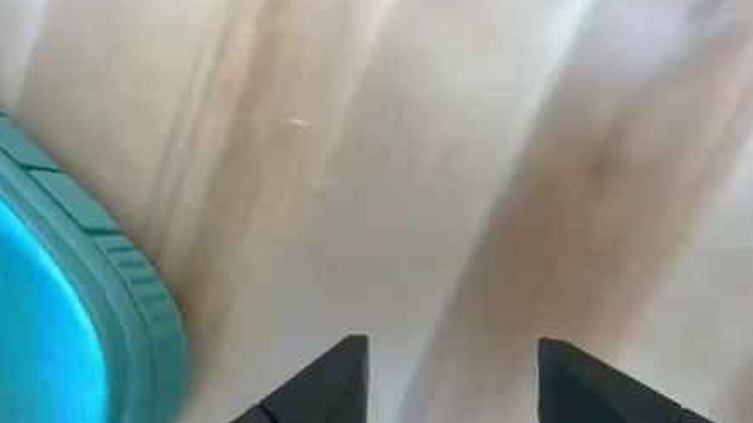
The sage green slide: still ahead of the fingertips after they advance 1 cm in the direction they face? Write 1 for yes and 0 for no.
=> 1
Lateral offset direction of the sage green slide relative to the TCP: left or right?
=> In this image, the sage green slide sits on the gripper's left.
